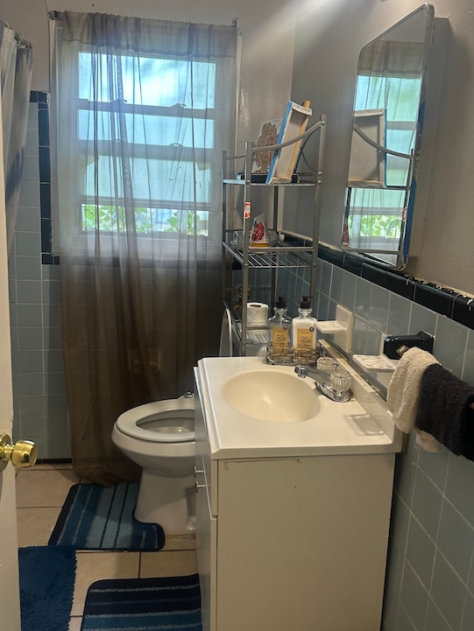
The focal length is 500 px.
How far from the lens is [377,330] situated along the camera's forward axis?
52.8 inches

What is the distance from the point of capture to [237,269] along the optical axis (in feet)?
8.15

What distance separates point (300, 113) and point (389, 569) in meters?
1.38

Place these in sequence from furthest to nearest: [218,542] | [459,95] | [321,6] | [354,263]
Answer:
[321,6], [354,263], [218,542], [459,95]

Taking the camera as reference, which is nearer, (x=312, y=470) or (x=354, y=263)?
(x=312, y=470)

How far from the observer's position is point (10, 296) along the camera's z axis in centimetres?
238

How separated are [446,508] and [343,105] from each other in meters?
1.23

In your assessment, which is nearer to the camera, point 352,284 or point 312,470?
point 312,470

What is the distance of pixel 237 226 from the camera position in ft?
7.87

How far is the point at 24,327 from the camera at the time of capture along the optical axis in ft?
8.01

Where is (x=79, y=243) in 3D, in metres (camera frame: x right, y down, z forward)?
(-0.72, -0.33, 2.27)

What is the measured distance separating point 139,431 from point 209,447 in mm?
934

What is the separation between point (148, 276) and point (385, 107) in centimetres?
138

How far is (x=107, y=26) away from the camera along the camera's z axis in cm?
206

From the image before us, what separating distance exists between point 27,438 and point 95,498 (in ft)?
1.68

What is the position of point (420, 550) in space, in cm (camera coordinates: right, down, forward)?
(41, 53, 117)

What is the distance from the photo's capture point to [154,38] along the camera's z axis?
212 centimetres

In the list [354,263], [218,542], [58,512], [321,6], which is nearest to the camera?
[218,542]

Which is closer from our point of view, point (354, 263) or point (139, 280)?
point (354, 263)

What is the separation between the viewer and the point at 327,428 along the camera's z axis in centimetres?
127

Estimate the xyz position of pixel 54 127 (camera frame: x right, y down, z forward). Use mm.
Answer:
(-800, -827, 2147)

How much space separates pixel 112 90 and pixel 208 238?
766 mm

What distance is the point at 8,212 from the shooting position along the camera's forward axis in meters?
1.93
